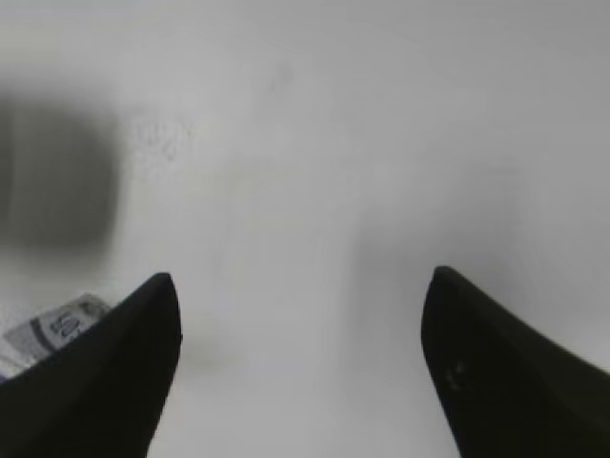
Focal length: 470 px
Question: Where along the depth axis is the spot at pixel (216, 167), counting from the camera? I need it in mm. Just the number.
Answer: 371

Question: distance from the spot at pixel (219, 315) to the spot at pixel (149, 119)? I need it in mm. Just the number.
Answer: 165

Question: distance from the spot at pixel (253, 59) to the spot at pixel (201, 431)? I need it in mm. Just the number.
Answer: 296

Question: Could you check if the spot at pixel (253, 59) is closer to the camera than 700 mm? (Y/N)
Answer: Y

